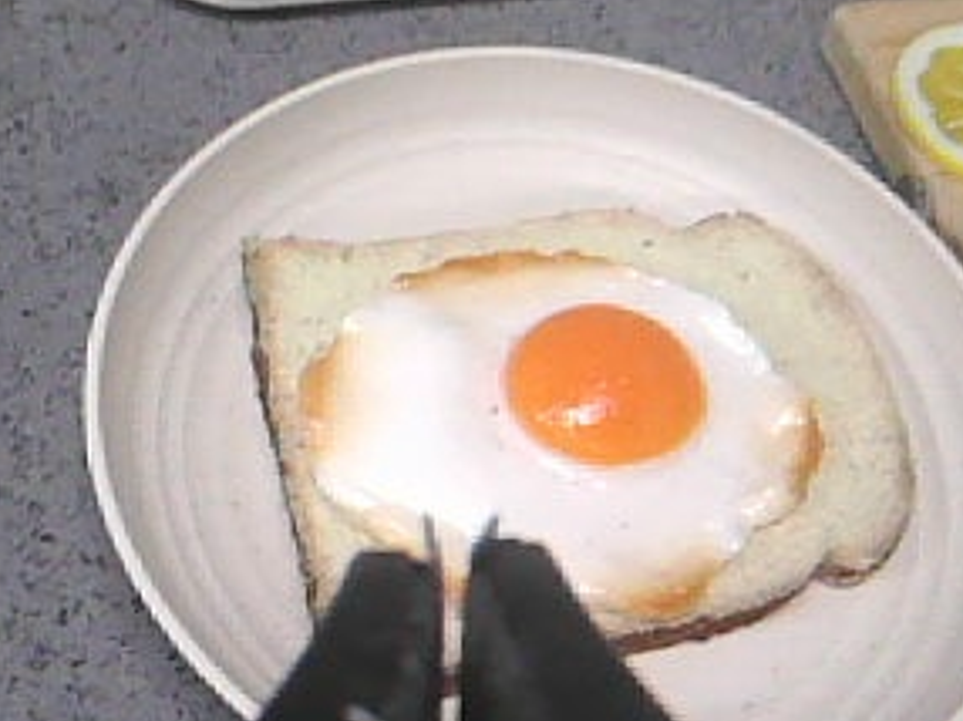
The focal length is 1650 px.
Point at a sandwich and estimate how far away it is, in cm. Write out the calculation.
Position in the image: (577, 422)
Edges: (278, 457), (896, 405)
Span in pixels = sqrt((896 - 278)^2 + (457 - 405)^2) = 620 px
Actual span ≈ 13.3 cm
Depth = focal length * actual span / span in pixels = 1650 * 13.3 / 620 = 35.4 cm
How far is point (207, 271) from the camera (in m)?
0.37
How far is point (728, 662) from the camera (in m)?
0.33
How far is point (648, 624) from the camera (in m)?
0.32
